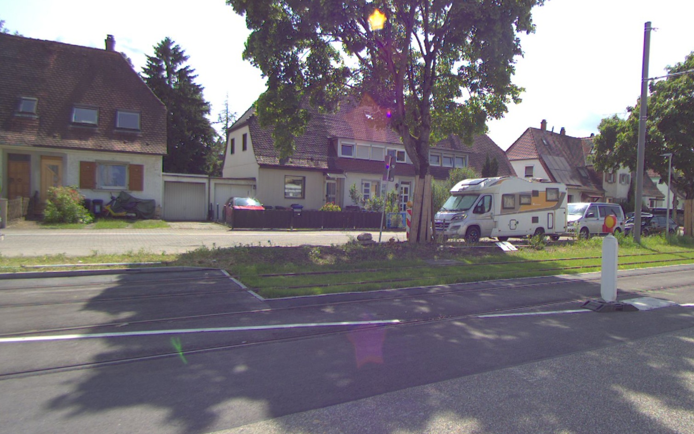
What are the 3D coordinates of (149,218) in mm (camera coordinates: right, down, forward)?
(-9804, 61, 23549)

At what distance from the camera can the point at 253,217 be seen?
72.5 ft

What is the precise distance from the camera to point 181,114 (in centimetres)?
6476

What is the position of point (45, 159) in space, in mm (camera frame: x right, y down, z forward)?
(-14897, -2718, 23890)

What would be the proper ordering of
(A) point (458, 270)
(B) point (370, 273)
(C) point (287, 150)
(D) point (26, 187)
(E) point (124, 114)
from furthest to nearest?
(E) point (124, 114) > (D) point (26, 187) > (C) point (287, 150) > (A) point (458, 270) > (B) point (370, 273)

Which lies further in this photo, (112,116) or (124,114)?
(124,114)

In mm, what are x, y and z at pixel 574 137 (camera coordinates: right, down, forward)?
(26363, -8808, 50276)

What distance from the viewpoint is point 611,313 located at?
6762mm

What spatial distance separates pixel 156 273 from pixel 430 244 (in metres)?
8.67

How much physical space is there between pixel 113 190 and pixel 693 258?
26505 mm

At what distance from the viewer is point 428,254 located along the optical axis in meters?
13.6

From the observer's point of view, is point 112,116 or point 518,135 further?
point 518,135

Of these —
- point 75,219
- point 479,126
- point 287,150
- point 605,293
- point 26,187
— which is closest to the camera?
point 605,293

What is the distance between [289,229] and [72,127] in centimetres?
1269

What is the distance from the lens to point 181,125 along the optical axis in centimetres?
6412

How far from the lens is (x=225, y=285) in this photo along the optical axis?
27.8 feet

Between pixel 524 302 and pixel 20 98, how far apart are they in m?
26.9

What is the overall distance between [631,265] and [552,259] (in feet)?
7.13

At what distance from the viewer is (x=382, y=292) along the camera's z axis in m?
8.17

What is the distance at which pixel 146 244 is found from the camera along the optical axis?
14819 mm

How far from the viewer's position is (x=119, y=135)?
999 inches

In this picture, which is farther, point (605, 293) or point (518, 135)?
point (518, 135)

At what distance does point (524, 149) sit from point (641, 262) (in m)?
33.1
